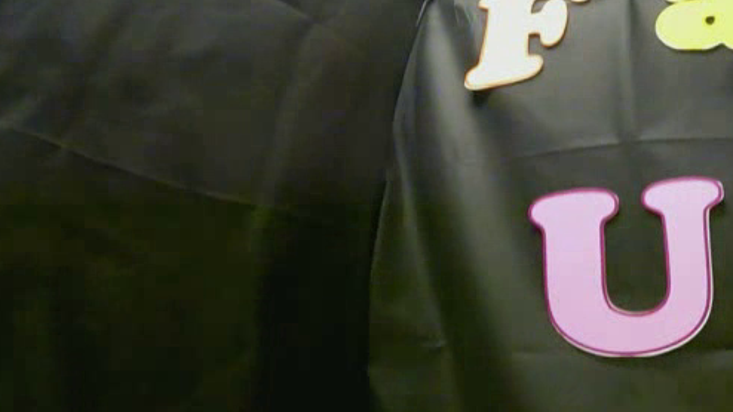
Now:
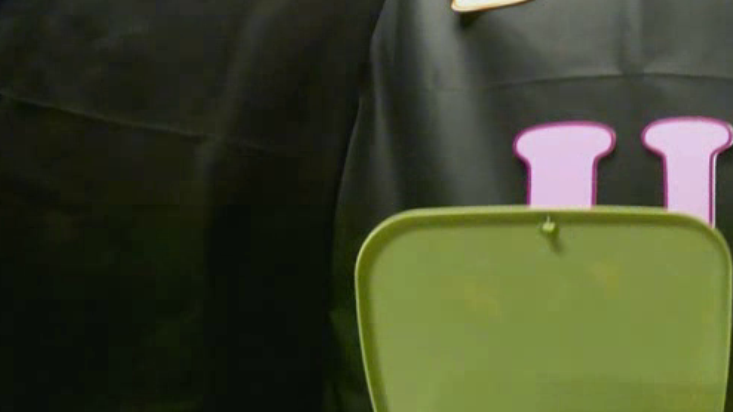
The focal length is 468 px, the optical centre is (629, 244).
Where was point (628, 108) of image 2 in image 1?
[627, 173]
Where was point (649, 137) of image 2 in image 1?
[647, 198]
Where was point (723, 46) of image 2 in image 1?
[708, 108]
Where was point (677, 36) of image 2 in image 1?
[667, 102]
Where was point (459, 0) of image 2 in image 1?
[470, 79]
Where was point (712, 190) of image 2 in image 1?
[708, 242]
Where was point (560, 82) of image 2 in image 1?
[565, 153]
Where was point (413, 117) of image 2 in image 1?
[437, 188]
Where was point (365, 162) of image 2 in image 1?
[395, 232]
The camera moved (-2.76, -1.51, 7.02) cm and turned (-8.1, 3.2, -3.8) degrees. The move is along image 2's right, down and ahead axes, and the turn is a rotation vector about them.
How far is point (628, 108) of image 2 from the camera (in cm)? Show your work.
Same point in image 1: (627, 173)
Lens distortion: too large to triangulate
Estimated depth ≈ 61.9 cm
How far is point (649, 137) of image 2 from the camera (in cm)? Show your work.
Same point in image 1: (647, 198)
Lens distortion: too large to triangulate
Estimated depth ≈ 61.0 cm
